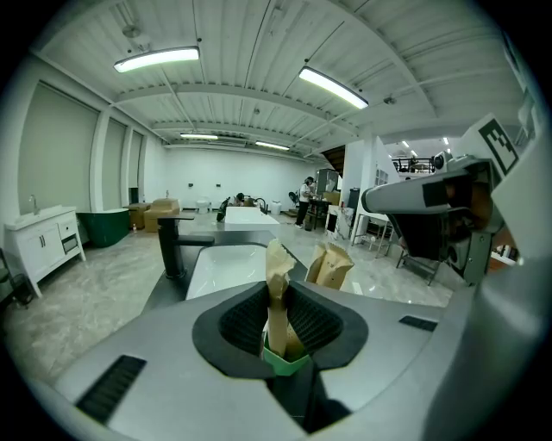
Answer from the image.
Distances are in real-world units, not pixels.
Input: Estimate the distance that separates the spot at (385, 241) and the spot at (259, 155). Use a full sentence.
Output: As the crow flies, the spot at (385, 241) to the spot at (259, 155) is 17.6 feet.
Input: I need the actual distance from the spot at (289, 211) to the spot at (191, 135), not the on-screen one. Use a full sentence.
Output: In the real scene, the spot at (289, 211) and the spot at (191, 135) are separated by 15.6 feet, point to point.
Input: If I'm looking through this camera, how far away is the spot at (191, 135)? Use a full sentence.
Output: From the viewpoint of this photo, the spot at (191, 135) is 11.1 feet away.
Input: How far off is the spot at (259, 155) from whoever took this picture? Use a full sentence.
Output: Relative to the camera, the spot at (259, 155) sits at a depth of 16.8 feet.
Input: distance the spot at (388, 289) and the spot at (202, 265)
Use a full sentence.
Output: A string stretched from the spot at (388, 289) to the spot at (202, 265) would measure 8.0 feet.
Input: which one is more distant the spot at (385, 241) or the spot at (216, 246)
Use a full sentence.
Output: Comparing how far the spot at (385, 241) and the spot at (216, 246) are from the camera, the farther is the spot at (385, 241).
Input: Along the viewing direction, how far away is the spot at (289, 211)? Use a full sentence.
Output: Seen from the camera, the spot at (289, 211) lies at a depth of 19.1 feet.
